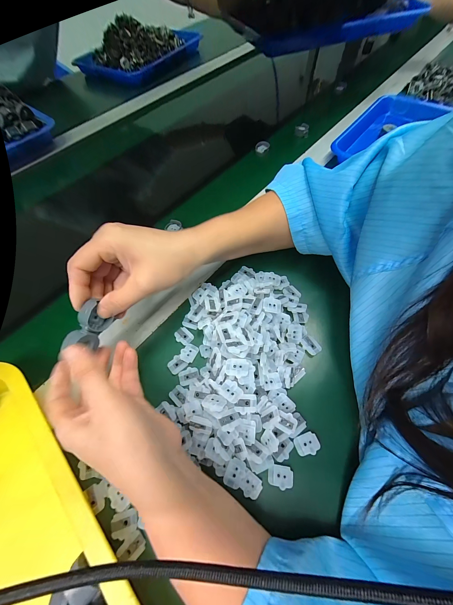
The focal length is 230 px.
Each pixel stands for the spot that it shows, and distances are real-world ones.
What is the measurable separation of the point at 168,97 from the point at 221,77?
18.5 centimetres

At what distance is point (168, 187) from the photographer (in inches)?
39.29

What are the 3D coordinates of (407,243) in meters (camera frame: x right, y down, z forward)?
(0.152, -0.049, 0.192)

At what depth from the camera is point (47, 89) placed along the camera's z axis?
70.0 cm

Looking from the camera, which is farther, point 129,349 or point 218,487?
point 129,349

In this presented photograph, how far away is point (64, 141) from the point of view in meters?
0.532

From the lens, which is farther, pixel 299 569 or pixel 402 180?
pixel 402 180

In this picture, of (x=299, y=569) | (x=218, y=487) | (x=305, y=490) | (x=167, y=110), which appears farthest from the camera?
(x=167, y=110)

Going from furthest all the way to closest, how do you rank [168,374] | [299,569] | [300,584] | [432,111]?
[432,111], [168,374], [299,569], [300,584]

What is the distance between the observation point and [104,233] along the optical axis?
0.606ft

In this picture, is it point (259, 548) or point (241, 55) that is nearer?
point (259, 548)

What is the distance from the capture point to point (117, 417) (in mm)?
158

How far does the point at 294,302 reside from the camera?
276mm

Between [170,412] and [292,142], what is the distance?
52.3 cm

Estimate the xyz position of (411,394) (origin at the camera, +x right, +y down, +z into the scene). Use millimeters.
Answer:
(146, 73, 181)

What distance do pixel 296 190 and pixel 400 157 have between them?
0.092 m

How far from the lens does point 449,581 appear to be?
12.1 centimetres

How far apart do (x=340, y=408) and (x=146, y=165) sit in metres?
1.008

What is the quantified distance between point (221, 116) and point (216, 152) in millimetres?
100

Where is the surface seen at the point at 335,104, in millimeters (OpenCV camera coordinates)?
(258, -467, 537)

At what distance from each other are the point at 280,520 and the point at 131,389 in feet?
0.564

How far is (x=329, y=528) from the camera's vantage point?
189mm

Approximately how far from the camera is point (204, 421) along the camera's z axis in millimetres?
210
